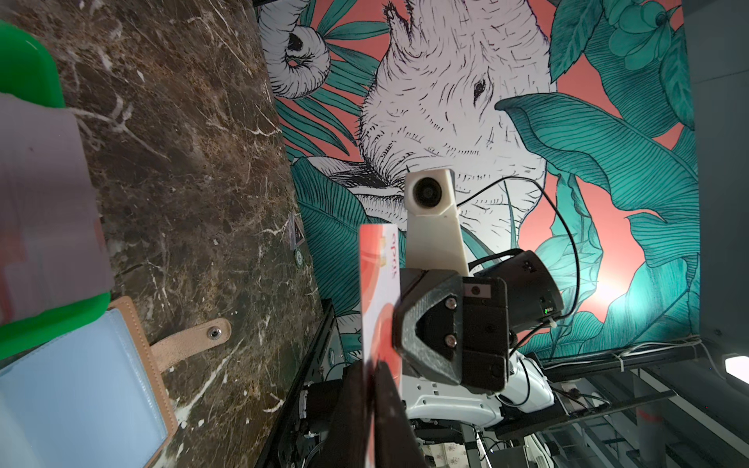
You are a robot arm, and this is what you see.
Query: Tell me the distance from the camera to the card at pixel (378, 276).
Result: about 0.083 meters
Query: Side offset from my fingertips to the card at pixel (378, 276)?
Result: right: 0.004 meters
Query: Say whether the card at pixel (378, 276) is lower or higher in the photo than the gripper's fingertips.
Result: higher
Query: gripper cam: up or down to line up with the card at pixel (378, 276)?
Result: up
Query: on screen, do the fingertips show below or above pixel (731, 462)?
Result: above
